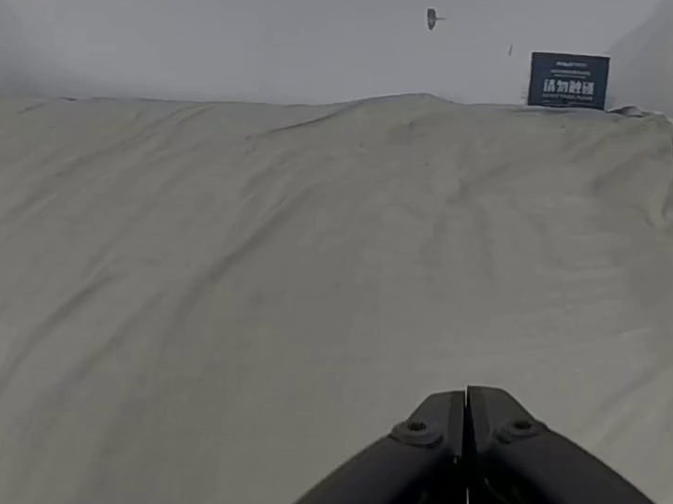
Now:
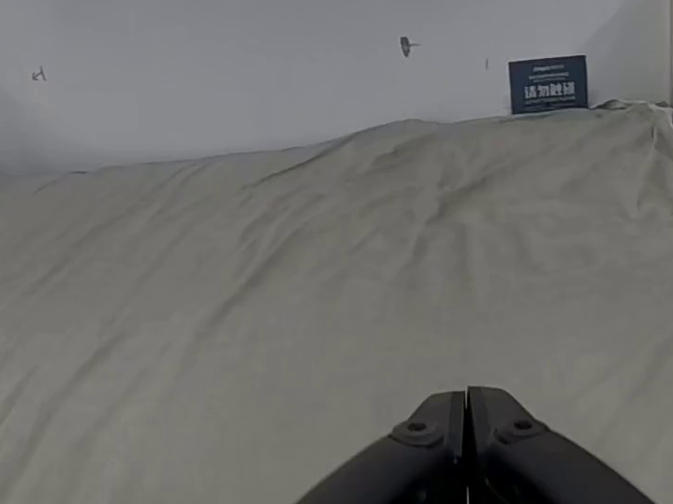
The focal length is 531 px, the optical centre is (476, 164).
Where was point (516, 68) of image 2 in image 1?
[538, 59]
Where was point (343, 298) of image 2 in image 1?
[357, 268]
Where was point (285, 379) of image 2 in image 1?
[293, 348]
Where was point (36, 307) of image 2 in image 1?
[12, 234]
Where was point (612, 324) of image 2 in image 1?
[642, 330]
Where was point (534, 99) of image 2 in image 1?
[552, 93]
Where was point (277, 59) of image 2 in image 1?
[297, 12]
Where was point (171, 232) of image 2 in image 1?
[167, 174]
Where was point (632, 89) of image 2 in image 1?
[650, 99]
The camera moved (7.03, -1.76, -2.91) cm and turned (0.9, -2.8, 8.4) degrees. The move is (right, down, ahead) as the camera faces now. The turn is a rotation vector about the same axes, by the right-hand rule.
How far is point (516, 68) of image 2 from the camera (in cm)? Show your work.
Match in image 1: (538, 59)
Lens distortion: small
Corrected for the turn = (538, 59) rotated by (-0.9, 2.8, -8.4) degrees = (549, 57)
Disparity in x = 549 - 516 = 33 px
Pixels from centre = 549 - 476 = 73 px
Depth = (focal length × move right - pixels from centre × move ahead) / disparity = (531 × 7.03 - 73 × (-2.91)) / 33 = (3732.93 - (-212.43)) / 33 = 3945.36 / 33 = 119.6 cm
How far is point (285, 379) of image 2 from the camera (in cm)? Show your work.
Match in image 1: (293, 348)
Lens distortion: too large to triangulate
Estimated depth ≈ 46.8 cm
